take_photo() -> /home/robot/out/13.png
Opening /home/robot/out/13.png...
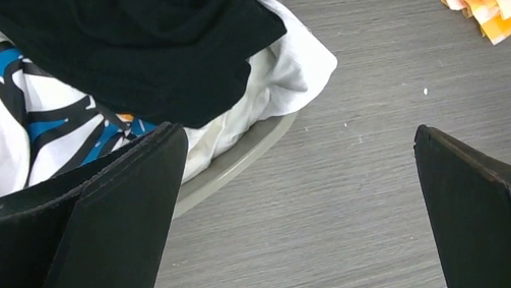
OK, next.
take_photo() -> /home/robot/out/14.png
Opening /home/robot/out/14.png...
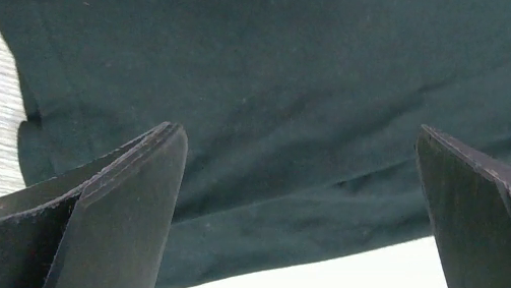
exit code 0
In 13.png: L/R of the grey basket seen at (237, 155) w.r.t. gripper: Left
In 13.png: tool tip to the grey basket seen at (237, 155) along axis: 6 centimetres
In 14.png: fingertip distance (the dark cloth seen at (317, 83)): 11 centimetres
